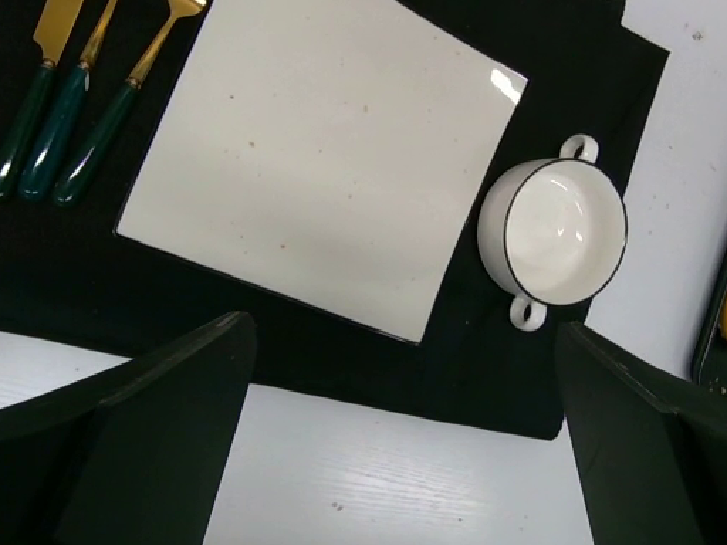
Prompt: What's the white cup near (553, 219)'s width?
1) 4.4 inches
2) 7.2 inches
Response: 1

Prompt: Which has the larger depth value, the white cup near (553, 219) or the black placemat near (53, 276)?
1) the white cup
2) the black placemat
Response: 1

